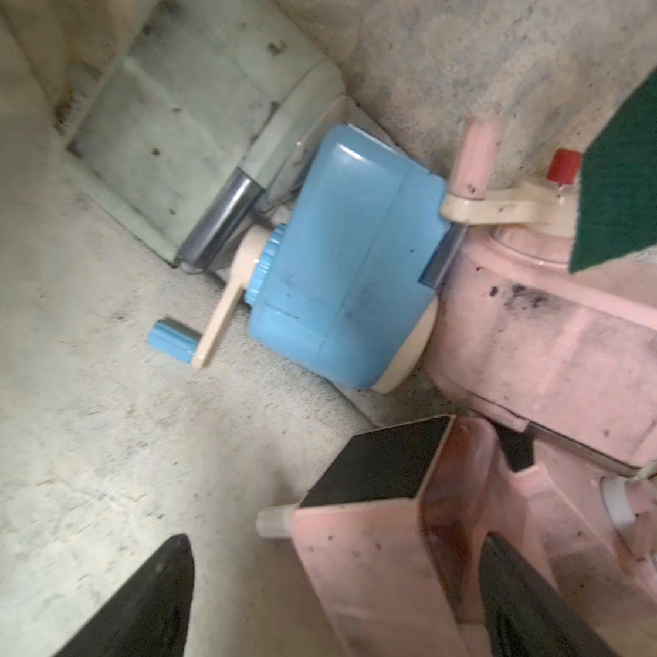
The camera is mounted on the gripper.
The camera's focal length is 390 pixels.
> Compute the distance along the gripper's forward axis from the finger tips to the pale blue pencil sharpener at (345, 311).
6.9cm.
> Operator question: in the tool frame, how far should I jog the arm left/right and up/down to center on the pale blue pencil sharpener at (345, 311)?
Right by 0.1cm and up by 3.4cm.
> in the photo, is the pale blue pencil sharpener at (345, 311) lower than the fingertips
No.
